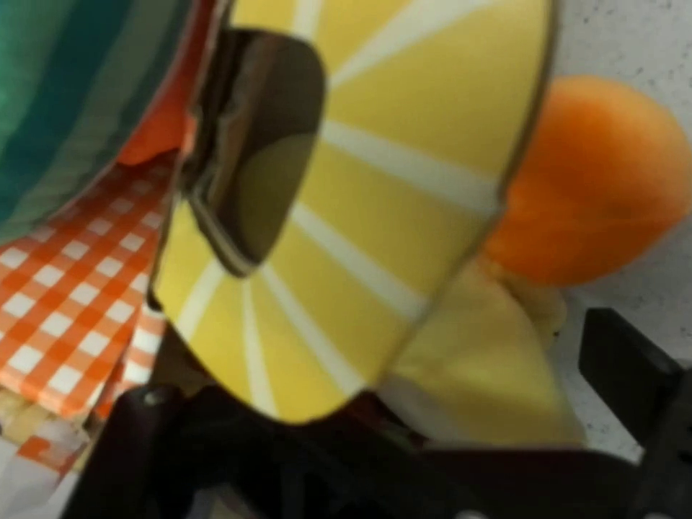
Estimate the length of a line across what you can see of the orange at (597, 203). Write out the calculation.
Real size ≈ 5.0 cm
Endpoints: (564, 285), (642, 93)
Size in the image = √((642 − 564)² + (285 − 93)²) = 207 px
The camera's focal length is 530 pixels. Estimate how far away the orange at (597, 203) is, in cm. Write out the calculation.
Distance from the camera = focal length × real size / size in the image = 530 × 5.0 / 207 = 12.8 cm
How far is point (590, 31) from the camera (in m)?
0.14
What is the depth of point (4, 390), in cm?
13.2
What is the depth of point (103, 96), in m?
0.08
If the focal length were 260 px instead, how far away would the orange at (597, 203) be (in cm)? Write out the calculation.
Distance from the camera = focal length × real size / size in the image = 260 × 5.0 / 207 = 6.3 cm
